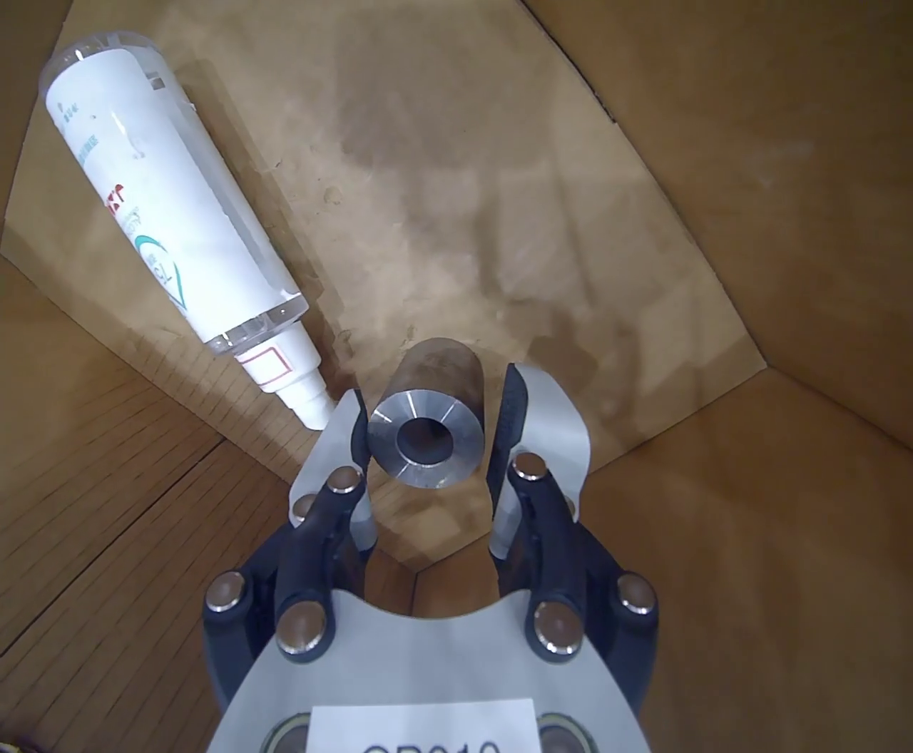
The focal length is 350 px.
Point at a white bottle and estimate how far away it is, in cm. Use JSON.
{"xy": [112, 95], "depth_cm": 8.4}
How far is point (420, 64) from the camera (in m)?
0.105
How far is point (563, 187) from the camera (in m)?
0.117
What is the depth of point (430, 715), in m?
0.046
